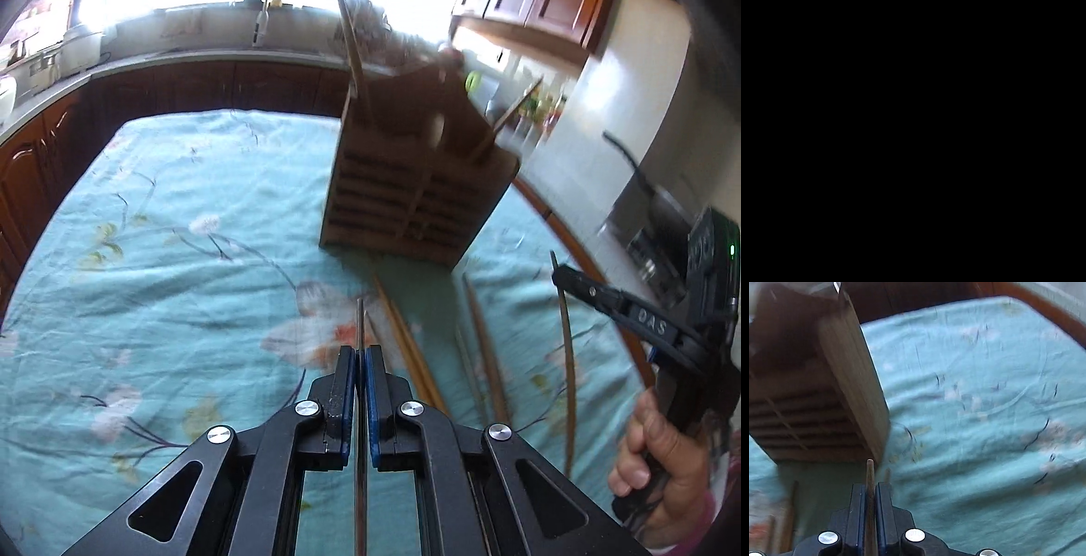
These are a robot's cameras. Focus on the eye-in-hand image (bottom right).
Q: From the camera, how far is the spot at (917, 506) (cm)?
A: It's roughly 18.8 cm from the lens.
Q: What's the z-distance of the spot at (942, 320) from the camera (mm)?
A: 441 mm or so.
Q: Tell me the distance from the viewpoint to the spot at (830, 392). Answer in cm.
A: It's 16.6 cm away.
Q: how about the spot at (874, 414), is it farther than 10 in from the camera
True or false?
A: false
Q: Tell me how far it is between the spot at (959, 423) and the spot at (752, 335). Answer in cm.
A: About 23.1 cm apart.
